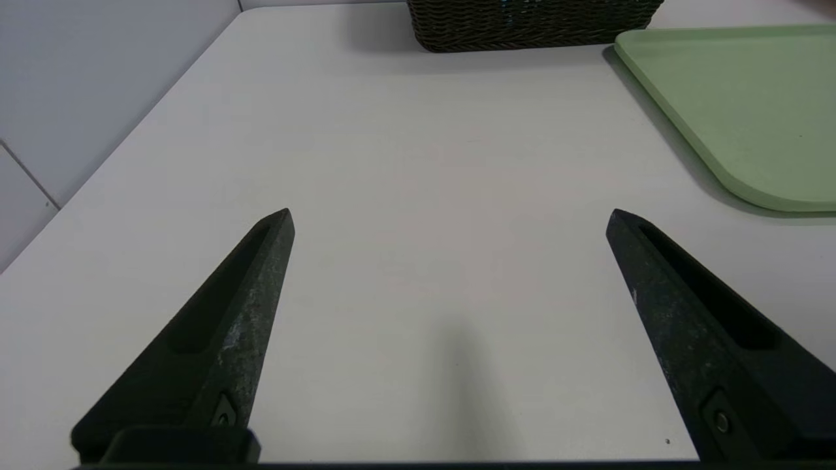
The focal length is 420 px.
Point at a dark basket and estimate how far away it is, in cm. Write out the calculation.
Position in the image: (457, 25)
Edges: (413, 26), (644, 26)
Size in the image = 644 - 413 = 231 px
Real size ≈ 22.6 cm
Depth = focal length · real size / size in the image = 420 · 22.6 / 231 = 41.1 cm
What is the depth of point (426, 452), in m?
0.166
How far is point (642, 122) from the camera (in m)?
0.324
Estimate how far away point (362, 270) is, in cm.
23.2
